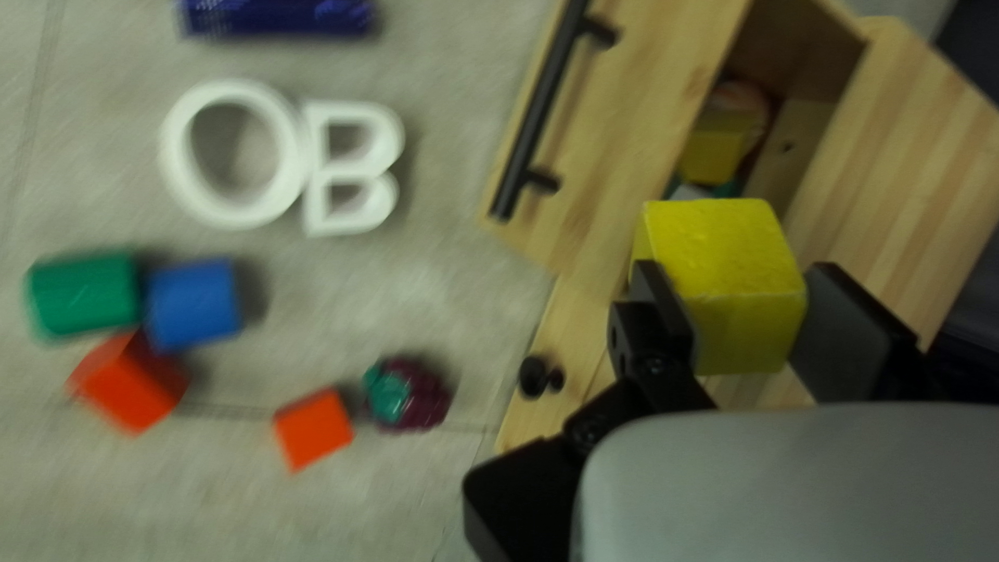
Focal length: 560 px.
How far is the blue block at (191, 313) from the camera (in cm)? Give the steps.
Real size ≈ 4.3 cm
Endpoints: (184, 264), (196, 344)
Size in pixels = √((196 - 184)² + (344 - 264)²) = 81 px
Depth = focal length · real size / size in pixels = 560 · 4.3 / 81 = 29.7 cm
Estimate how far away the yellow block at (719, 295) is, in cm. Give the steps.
Real size ≈ 5.4 cm
Endpoints: (716, 199), (723, 373)
Size in pixels = √((723 - 716)² + (373 - 199)²) = 174 px
Depth = focal length · real size / size in pixels = 560 · 5.4 / 174 = 17.4 cm
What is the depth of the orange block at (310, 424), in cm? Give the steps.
Real size ≈ 3.7 cm
Endpoints: (299, 400), (324, 455)
Size in pixels = √((324 - 299)² + (455 - 400)²) = 60 px
Depth = focal length · real size / size in pixels = 560 · 3.7 / 60 = 34.5 cm
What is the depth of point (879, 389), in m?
0.12
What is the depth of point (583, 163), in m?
0.28
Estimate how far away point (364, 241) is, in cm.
34.6
